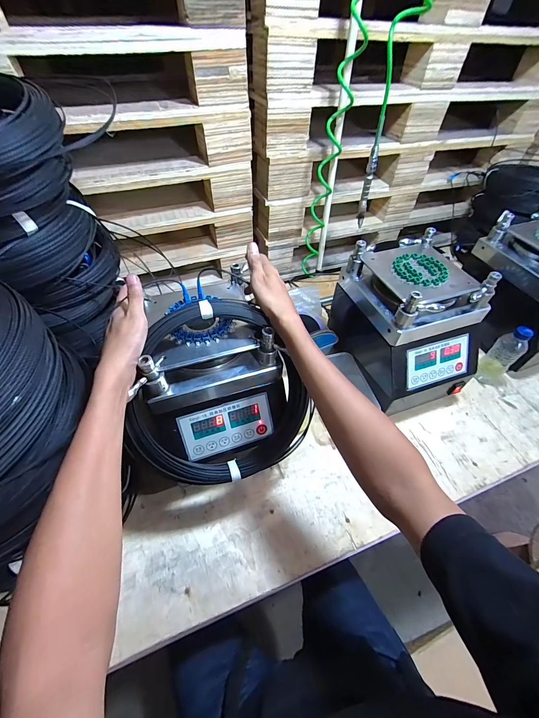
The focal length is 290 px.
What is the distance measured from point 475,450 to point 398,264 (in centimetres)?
43.6

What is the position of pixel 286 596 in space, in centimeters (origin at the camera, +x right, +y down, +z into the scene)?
(6.1, 85.0, 104.2)

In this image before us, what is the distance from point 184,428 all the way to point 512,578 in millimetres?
408

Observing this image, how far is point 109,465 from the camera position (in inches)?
12.11

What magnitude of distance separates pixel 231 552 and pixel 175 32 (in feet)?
3.27

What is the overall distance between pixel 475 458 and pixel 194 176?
3.121 feet

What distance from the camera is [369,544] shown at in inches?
20.37

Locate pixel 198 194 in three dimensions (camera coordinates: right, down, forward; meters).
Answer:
(-0.223, -0.512, 0.908)

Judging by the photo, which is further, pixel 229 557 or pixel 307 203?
pixel 307 203

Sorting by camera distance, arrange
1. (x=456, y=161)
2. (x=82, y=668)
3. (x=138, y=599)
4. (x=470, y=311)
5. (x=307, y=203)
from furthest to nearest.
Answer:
(x=456, y=161) → (x=307, y=203) → (x=470, y=311) → (x=138, y=599) → (x=82, y=668)

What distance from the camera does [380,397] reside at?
2.043 ft

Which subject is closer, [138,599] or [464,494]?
[138,599]

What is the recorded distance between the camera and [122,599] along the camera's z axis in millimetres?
462

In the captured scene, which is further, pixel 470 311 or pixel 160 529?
pixel 470 311

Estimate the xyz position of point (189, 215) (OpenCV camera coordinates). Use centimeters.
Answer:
(-23.2, -41.8, 84.5)

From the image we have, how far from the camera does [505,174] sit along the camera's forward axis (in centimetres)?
93.3

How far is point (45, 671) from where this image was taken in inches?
8.07

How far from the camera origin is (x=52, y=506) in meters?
0.26

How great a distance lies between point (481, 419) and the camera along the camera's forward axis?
2.244ft

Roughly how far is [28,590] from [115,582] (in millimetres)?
66

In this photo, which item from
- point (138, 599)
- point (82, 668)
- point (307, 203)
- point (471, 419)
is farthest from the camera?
point (307, 203)

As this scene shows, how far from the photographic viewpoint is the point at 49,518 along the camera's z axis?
256mm

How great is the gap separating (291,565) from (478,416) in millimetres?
541
